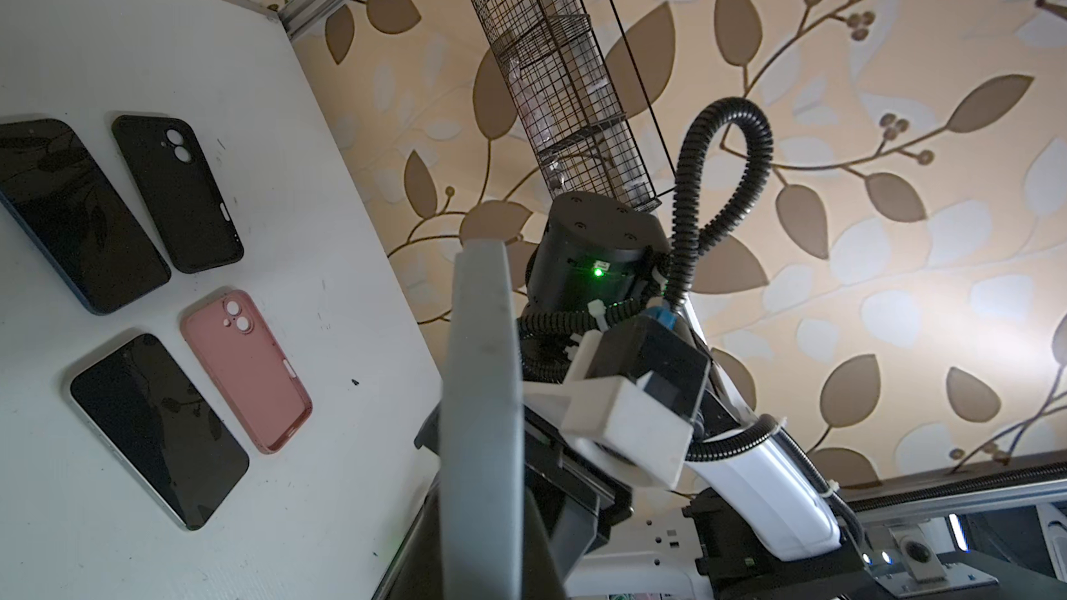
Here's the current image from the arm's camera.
<question>Swinging the camera to the left, is the black case located at (183, 199) lost from view later or earlier than the middle of the current shot?</question>
<answer>later</answer>
<question>Of the two sideways gaps around the blue-edged phone, is the gap to the left border the larger one?</question>
<answer>no</answer>
<question>If air were blown at the pink case located at (244, 360) from the photo's middle outward, which way would the pink case located at (244, 360) be pushed, left or right?</question>
<answer>left</answer>
